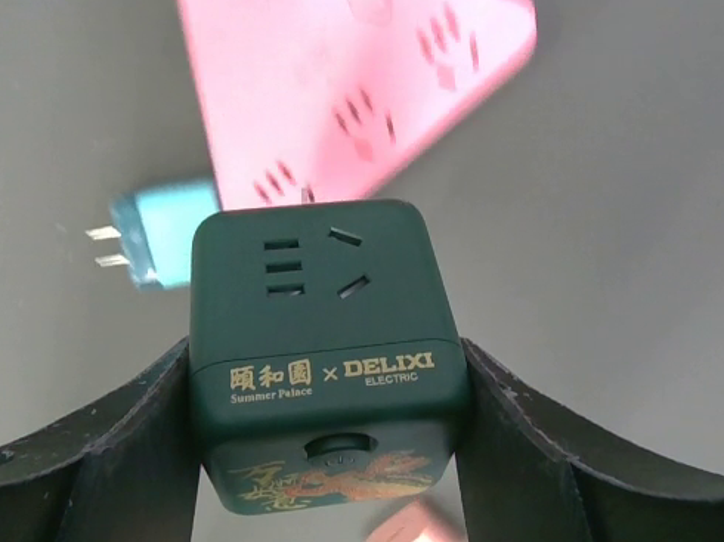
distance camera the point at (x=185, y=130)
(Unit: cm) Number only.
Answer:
25.5
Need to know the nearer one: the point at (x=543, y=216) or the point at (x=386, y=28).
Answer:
point at (x=386, y=28)
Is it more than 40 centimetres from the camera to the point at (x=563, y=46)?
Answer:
no
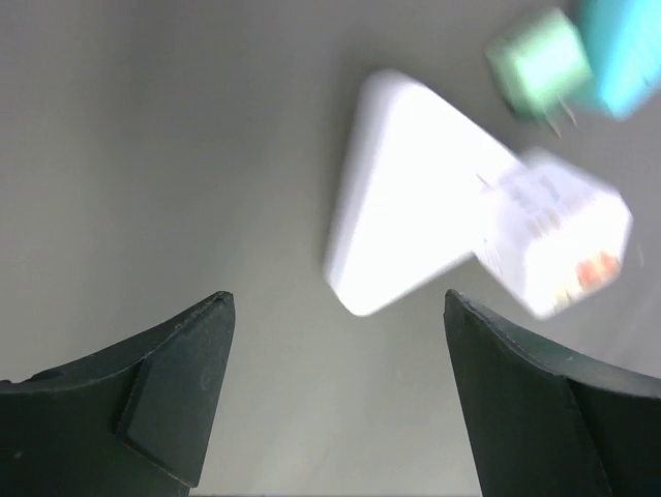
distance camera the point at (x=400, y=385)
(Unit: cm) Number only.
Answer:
33.6
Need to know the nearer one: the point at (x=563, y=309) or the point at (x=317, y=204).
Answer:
point at (x=317, y=204)
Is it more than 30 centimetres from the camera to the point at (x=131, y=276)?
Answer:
no
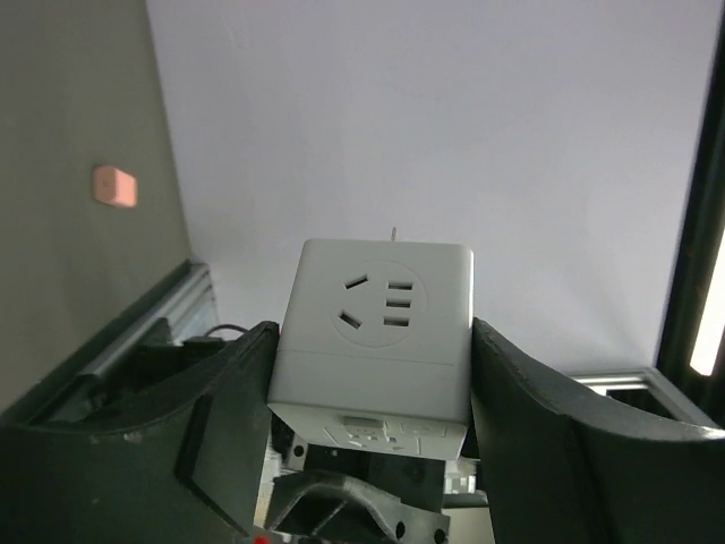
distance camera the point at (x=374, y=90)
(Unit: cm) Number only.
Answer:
75.5
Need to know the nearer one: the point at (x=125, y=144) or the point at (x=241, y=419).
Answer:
point at (x=241, y=419)
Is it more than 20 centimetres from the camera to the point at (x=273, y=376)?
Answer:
no
